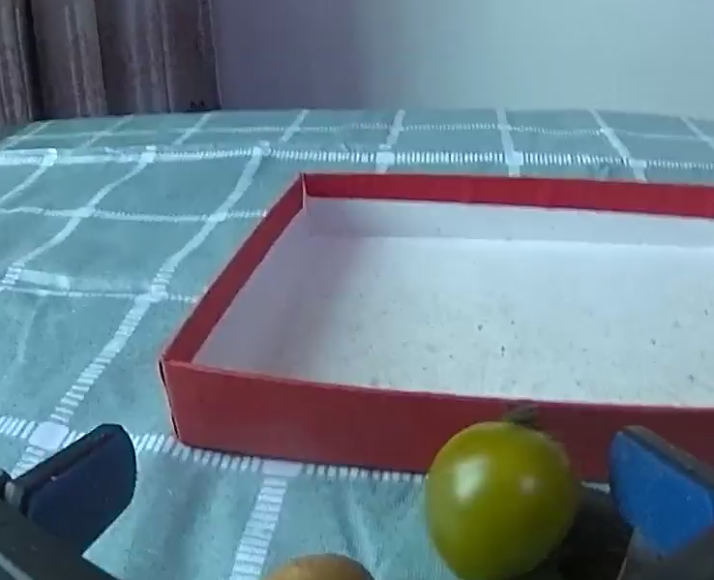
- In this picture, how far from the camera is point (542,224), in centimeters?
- 36.8 centimeters.
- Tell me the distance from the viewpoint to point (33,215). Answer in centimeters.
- 44.2 centimeters.
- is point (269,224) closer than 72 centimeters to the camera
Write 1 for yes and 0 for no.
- 1
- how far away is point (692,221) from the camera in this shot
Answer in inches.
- 13.9 inches.
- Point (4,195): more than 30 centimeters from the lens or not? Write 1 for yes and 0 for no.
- 1
